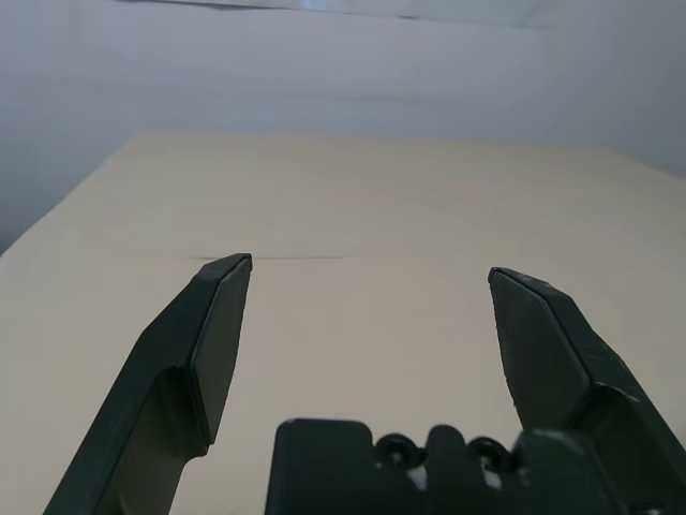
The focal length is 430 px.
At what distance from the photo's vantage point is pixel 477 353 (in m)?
0.340

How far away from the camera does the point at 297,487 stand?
2.16 inches

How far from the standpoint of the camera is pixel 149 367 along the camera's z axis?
0.242 ft

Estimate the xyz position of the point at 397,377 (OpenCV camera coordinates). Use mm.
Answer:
(41, 87, 315)

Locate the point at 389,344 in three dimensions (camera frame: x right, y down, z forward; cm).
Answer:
(3.9, 7.0, 34.8)

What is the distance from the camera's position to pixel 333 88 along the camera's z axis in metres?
0.932

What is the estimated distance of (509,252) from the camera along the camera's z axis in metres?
0.498

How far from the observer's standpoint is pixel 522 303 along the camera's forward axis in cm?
10.1

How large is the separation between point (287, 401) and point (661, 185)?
0.781 m

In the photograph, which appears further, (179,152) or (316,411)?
(179,152)

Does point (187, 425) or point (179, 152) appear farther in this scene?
point (179, 152)

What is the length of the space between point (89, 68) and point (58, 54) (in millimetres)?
66

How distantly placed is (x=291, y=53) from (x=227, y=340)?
0.925 meters

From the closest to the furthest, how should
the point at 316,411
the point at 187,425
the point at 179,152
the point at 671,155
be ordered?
the point at 187,425
the point at 316,411
the point at 179,152
the point at 671,155

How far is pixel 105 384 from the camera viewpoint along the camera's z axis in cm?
29.7

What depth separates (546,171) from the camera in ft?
2.585

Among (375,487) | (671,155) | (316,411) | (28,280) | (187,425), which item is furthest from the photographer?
(671,155)

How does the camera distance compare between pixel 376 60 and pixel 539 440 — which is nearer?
pixel 539 440

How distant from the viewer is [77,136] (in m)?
0.989

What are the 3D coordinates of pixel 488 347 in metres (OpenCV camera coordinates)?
(0.120, 0.072, 0.348)

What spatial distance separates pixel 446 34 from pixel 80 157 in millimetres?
888

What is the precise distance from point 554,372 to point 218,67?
0.983 metres

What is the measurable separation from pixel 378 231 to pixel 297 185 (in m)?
0.208
